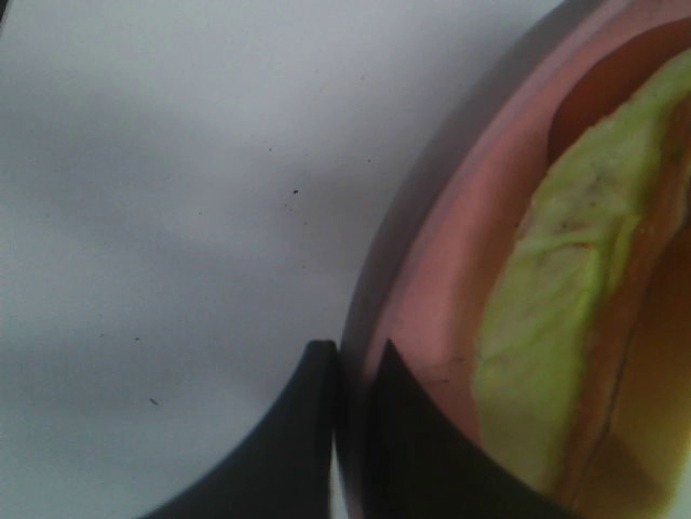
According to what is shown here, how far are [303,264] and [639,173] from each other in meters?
0.130

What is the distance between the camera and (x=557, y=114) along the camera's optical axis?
0.116 metres

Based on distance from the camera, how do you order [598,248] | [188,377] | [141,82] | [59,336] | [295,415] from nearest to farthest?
[295,415]
[598,248]
[141,82]
[59,336]
[188,377]

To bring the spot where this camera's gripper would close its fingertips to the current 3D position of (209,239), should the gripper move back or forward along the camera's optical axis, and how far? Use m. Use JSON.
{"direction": "forward", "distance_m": 0.078}

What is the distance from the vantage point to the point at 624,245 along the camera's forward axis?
11.9cm

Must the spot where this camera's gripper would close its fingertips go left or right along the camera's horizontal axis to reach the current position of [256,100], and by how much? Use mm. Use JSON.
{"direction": "left", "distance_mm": 31}

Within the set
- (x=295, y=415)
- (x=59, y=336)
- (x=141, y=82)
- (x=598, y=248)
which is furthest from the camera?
(x=59, y=336)

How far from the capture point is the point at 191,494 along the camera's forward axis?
0.210ft

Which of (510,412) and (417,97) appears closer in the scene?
(510,412)

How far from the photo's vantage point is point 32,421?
0.200 metres

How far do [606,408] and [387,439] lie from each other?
0.228 ft

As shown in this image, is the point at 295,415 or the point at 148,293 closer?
the point at 295,415

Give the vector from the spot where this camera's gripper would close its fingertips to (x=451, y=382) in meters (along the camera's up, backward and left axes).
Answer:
(-0.004, -0.011, -0.026)

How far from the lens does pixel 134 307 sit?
19.8 cm

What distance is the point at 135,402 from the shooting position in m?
0.213

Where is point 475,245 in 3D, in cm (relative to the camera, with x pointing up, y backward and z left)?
(-0.2, -12.1, -2.9)

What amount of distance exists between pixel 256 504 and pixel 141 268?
0.485ft

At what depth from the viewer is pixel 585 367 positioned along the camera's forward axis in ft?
0.407

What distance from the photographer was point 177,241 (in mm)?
194

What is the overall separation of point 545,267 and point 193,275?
0.130 m

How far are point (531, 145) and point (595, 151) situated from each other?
14 millimetres

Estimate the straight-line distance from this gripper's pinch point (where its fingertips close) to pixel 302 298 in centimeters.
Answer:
10.4

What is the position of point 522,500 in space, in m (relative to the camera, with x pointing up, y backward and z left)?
(-0.030, -0.062, -0.020)

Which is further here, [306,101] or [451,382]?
[306,101]

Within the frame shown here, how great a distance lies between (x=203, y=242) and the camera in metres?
0.198

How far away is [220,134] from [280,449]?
5.20 inches

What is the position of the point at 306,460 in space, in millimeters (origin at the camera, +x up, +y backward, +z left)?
(-29, -72, 5)
